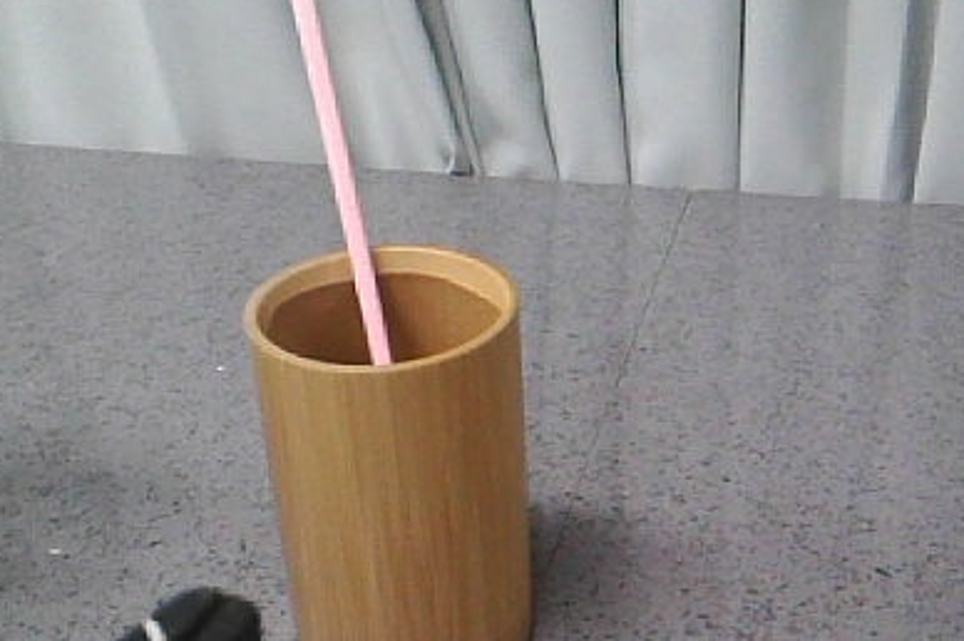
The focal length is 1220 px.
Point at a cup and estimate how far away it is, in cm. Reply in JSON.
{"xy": [396, 460], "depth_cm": 34.9}
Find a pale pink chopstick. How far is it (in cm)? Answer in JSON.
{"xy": [373, 331], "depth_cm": 38.6}
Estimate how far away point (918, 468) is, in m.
0.52
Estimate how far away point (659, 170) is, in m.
0.79
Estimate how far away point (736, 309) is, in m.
0.64
